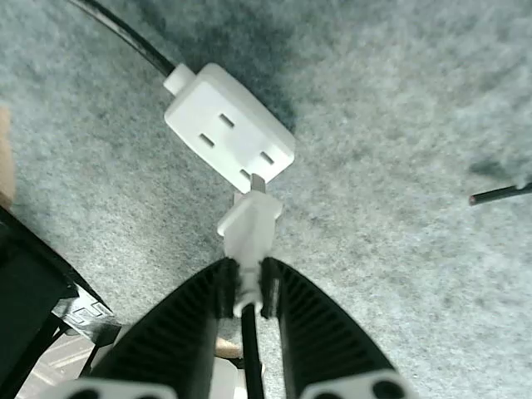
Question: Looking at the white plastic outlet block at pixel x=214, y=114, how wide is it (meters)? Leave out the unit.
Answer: 0.032

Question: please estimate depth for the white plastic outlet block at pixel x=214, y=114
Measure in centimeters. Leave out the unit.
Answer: 14.3

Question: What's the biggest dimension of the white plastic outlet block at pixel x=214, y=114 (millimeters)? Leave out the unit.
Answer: 56

